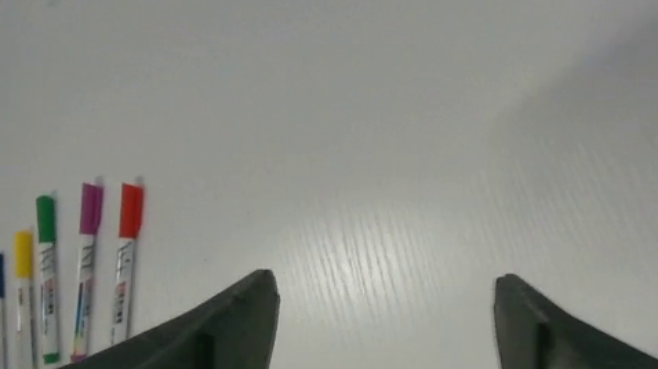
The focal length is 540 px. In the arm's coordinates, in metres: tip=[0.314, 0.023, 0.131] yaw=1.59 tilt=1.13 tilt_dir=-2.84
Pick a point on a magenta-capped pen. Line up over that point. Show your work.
Magenta-capped pen: at (90, 203)
Spot straight below the gripper: (531, 290)
Gap right in the picture ≈ -0.345 m
Gap up in the picture ≈ 0.071 m
Picture right, in the arm's axes = (cos(yaw), sin(yaw)) = (cos(1.59), sin(1.59)) = (-0.019, 1.000)
Picture up, in the arm's axes = (-sin(yaw), cos(yaw)) = (-1.000, -0.019)
Move = gap right · picture right + gap up · picture up = -0.345 · (-0.019, 1.000) + 0.071 · (-1.000, -0.019) = (-0.064, -0.346) m
Target = tip + move = (0.314, 0.023) + (-0.064, -0.346) = (0.250, -0.323) m
Distance to move = √((-0.064)² + (-0.346)²) = 0.352 m
Lined up before the move (within 0.02 m)? 0.352 ≥ 0.02, so no
